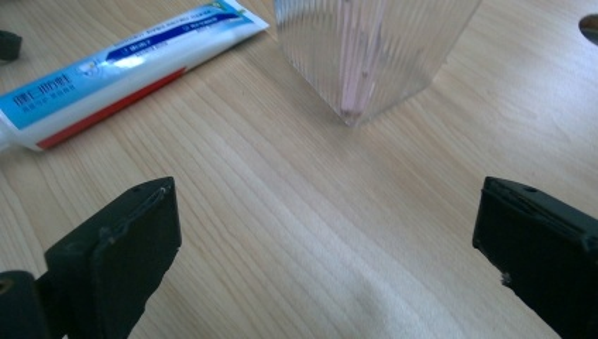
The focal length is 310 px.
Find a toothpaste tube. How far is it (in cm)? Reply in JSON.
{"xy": [51, 109], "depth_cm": 18.9}
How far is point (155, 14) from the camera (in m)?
0.278
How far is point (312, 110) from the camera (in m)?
0.220
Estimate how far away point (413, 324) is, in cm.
15.4
